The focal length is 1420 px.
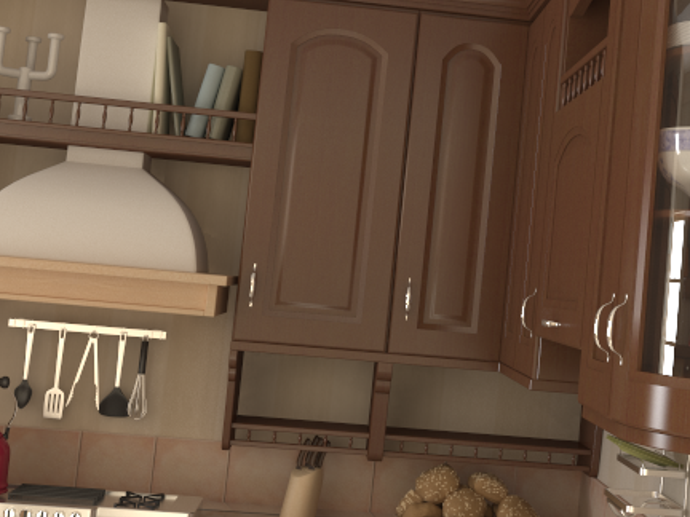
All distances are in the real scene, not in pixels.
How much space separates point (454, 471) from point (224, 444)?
616 mm

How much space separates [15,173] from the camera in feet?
13.4

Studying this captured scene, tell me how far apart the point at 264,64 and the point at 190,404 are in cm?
98

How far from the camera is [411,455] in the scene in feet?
12.7

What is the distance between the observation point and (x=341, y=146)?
3.79 metres

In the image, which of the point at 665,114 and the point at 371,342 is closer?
the point at 665,114

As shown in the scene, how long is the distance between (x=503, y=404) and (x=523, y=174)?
0.74 meters

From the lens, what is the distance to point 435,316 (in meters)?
3.79

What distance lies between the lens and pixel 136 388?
13.3ft

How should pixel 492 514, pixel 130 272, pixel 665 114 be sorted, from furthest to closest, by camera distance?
pixel 492 514 > pixel 130 272 > pixel 665 114

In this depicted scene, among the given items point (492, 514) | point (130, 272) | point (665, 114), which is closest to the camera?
point (665, 114)

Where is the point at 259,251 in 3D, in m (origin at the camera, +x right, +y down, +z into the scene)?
(-0.22, -0.02, 3.78)

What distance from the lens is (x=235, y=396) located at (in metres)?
3.90

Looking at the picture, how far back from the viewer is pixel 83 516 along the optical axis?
361 cm

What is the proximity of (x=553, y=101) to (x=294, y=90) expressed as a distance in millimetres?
852

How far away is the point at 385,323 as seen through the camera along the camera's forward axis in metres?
3.78

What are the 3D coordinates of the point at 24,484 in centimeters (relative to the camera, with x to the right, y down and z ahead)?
(-82, 58, 385)

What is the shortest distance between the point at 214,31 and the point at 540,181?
122 cm

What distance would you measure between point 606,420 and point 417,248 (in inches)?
58.4

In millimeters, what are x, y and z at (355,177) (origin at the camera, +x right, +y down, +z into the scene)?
(28, -215, 3787)

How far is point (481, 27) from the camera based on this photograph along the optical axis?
3.79m

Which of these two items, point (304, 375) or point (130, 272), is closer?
point (130, 272)
